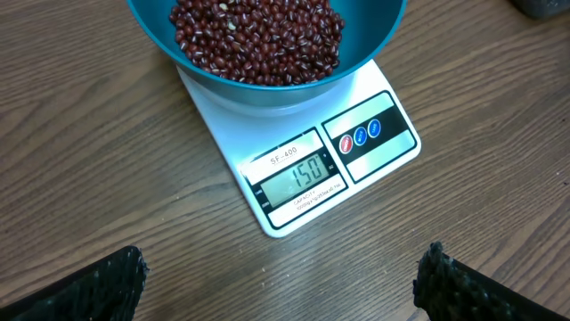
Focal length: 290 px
Tip to tip, the display measures about 5 centimeters.
A grasp on the display requires a jaw opening of about 2 centimeters.
The display at (294, 181) lies at a distance from the white scale at (309, 151) of about 3 centimeters.
